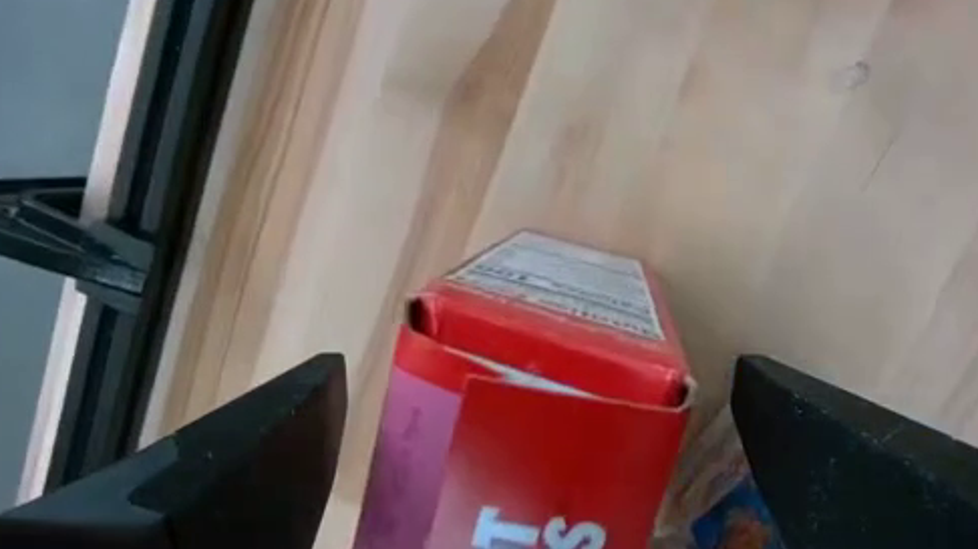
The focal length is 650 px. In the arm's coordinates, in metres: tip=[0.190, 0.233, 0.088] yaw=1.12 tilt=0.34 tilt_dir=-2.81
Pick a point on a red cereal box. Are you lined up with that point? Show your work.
Red cereal box: pixel (536, 449)
Where the gripper would land: (549, 385)
Offset right in the picture ≈ 0.002 m
Offset up in the picture ≈ -0.001 m
Picture right, in the arm's axes = (cos(yaw), sin(yaw)) = (cos(1.12), sin(1.12)) = (0.436, 0.900)
Picture up, in the arm's axes = (-sin(yaw), cos(yaw)) = (-0.900, 0.436)
Move = offset right × picture right + offset up × picture up = 0.002 × (0.436, 0.900) + (-0.001) × (-0.900, 0.436) = (0.002, 0.001) m
New position = tip + move = (0.190, 0.233) + (0.002, 0.001) = (0.192, 0.234) m
Length of the move = √(0.002² + 0.001²) = 0.002 m
Lined up (within 0.02 m)? 0.002 < 0.02, so yes
